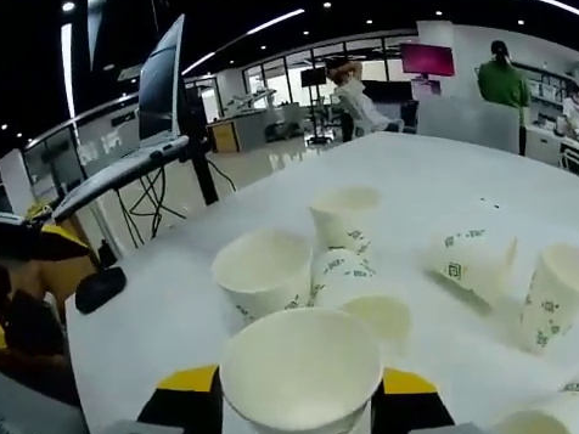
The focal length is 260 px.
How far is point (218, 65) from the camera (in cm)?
496.9
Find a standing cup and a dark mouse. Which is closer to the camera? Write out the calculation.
Standing cup: pixel (264, 272), depth ≈ 19.0 cm
Dark mouse: pixel (100, 287), depth ≈ 28.9 cm
Comparison: 19.0 < 28.9
Closer: standing cup
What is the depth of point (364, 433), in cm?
13.3
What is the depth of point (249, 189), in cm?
56.3
